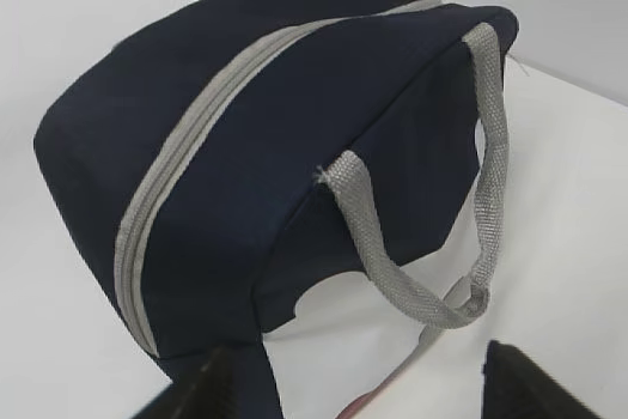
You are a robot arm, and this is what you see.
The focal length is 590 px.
how much up/down does the arm need to go, in the gripper frame, to face the lunch bag at (261, 170) straight on
Give it in inches.
Answer:
0.6 in up
Depth estimate for the lunch bag at (261, 170), please.
(A) 80.7 in (B) 18.3 in (C) 38.4 in (D) 8.7 in
Answer:
(D)
so is the lunch bag at (261, 170) left of the tool tip or what
(A) Yes (B) No
Answer:
(A)
